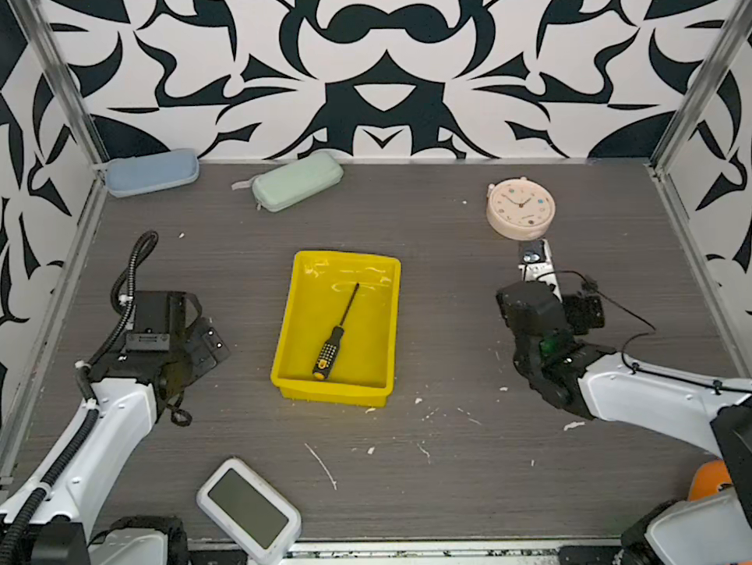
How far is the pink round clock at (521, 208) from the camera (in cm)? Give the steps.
Edges: (485, 208), (557, 208)
Physical span: about 13.9 cm
Span in the image = 557 - 485 = 72 px
Focal length: about 590 px
Distance = focal length * physical span / span in the image = 590 * 13.9 / 72 = 113.9 cm
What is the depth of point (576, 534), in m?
0.792
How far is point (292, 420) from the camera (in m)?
0.897
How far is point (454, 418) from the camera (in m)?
0.893
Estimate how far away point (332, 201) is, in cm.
118.2
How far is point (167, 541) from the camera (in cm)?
65.5
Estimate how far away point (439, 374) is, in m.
0.944
